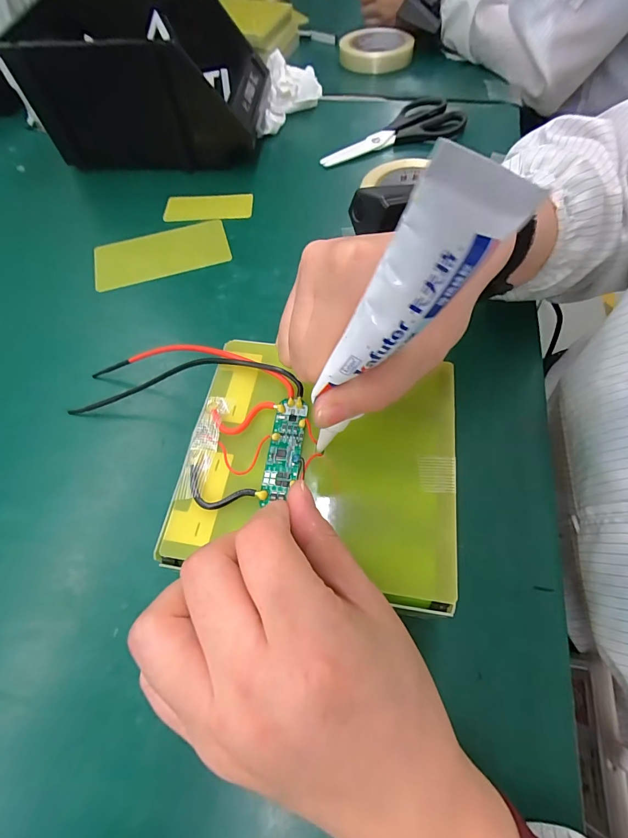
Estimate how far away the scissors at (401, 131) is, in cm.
48.0
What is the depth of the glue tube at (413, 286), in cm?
13.4
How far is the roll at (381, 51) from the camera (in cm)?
58.9
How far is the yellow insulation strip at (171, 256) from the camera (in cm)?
39.8
